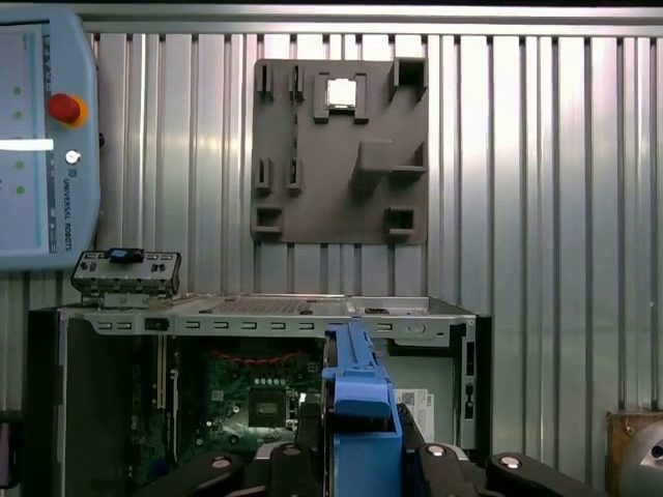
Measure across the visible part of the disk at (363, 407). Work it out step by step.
Actual span ≈ 2.3 cm
Endpoints: (326, 408), (397, 407)
Span in pixels = √((397 - 326)² + (408 - 407)²) = 71 px
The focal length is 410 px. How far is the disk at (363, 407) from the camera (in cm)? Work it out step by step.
Distance = focal length × actual span / span in pixels = 410 × 2.3 / 71 = 13.3 cm
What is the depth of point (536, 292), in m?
0.487
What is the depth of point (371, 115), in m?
0.480
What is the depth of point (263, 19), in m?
0.490
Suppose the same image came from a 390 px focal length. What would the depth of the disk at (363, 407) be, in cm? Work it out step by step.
Distance = focal length × actual span / span in pixels = 390 × 2.3 / 71 = 12.6 cm
